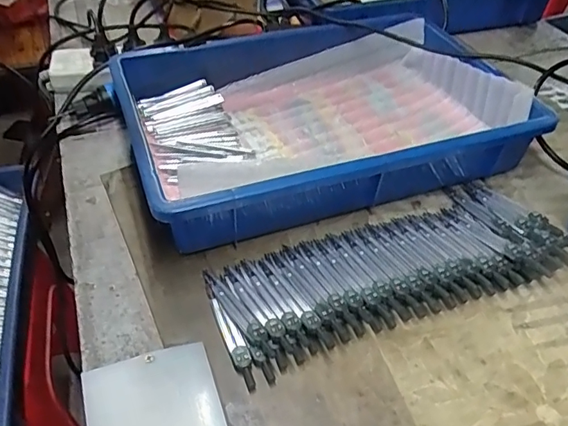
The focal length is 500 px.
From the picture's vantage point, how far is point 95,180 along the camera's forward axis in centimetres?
53.6

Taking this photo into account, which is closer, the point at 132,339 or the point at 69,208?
the point at 132,339

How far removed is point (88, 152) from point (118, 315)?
226mm

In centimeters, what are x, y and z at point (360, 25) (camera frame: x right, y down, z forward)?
(9.8, -24.2, 64.7)

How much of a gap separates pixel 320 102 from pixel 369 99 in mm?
71

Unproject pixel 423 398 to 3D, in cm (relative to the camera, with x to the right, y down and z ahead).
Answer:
(10.6, 14.2, 38.4)

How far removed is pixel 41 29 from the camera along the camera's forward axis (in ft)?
2.816

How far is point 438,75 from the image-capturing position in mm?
650

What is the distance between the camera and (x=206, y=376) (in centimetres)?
38.0

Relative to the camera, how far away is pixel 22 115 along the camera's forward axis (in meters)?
1.359

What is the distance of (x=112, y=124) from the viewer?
0.604 meters

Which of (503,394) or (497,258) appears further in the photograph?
(497,258)

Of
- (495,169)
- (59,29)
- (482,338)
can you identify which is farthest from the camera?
(59,29)

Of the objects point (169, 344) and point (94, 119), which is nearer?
point (169, 344)

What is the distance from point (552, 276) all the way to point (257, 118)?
14.23 inches

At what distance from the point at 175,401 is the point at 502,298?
0.962 ft

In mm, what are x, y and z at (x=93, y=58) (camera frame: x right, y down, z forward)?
(-246, -199, 647)

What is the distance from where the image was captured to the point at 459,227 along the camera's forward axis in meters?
0.495

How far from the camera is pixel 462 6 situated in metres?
0.714

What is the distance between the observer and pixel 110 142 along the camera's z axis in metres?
0.585

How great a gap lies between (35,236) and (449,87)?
1.874 ft

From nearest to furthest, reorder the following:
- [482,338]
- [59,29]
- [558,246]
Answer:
[482,338], [558,246], [59,29]

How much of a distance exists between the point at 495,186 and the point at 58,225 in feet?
3.437
